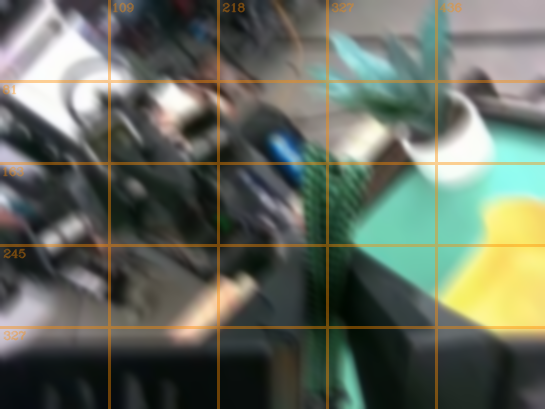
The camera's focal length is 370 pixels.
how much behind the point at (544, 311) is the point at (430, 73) About 5.9 centimetres
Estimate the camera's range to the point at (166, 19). About 383.3 centimetres
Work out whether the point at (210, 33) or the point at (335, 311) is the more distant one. The point at (210, 33)
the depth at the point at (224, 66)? About 416.2 centimetres
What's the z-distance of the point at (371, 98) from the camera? About 39.0 centimetres
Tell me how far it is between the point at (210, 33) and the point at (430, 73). About 397.8 centimetres
